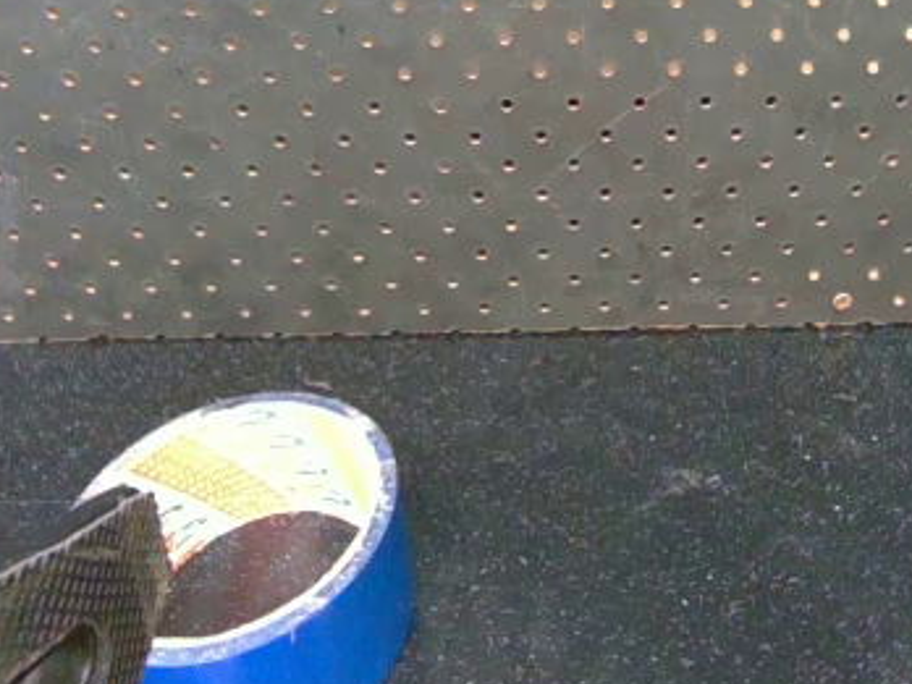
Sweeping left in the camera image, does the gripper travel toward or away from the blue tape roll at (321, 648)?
toward

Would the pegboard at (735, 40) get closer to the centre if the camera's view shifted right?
yes

